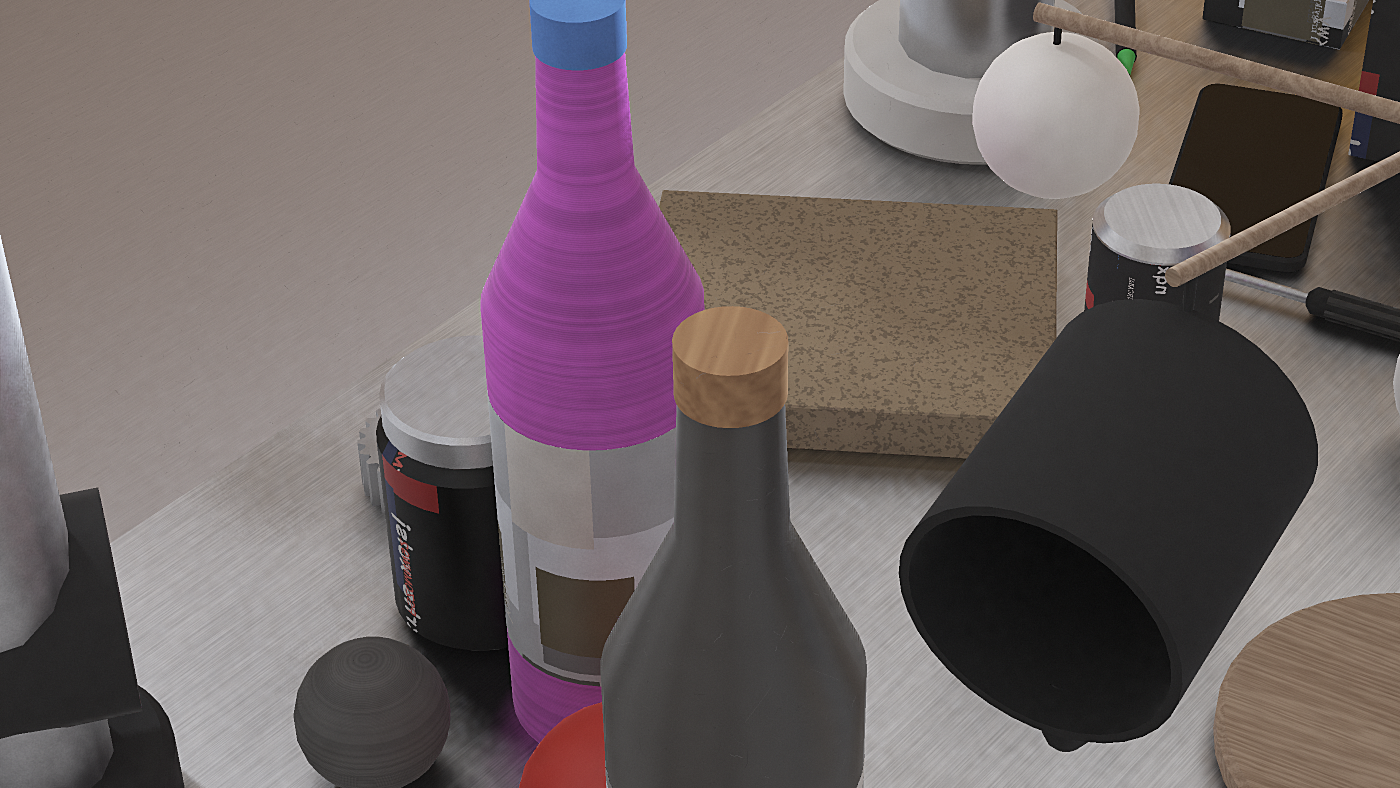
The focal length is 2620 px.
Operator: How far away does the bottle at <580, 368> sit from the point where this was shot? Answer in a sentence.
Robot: Looking through the camera, the bottle at <580, 368> is about 86.0 cm away.
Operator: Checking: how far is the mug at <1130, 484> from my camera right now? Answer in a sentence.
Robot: The range from the camera to the mug at <1130, 484> is 65.2 cm.
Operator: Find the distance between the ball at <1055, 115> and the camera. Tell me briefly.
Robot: The ball at <1055, 115> sits 87.0 cm from the camera.
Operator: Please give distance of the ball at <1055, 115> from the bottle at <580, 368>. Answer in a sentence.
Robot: A string stretched from the ball at <1055, 115> to the bottle at <580, 368> would measure 17.9 cm.
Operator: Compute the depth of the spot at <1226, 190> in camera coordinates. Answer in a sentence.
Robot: From where the picture was taken, the spot at <1226, 190> is about 125.3 cm away.
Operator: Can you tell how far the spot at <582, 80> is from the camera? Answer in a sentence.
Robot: As far as I can tell, the spot at <582, 80> is 82.0 cm from the camera.
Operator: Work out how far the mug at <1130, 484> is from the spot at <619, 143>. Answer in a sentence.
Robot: The straight-line distance between the mug at <1130, 484> and the spot at <619, 143> is 25.1 cm.
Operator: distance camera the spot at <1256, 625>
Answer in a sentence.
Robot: The distance between the camera and the spot at <1256, 625> comes out to 102.7 cm.
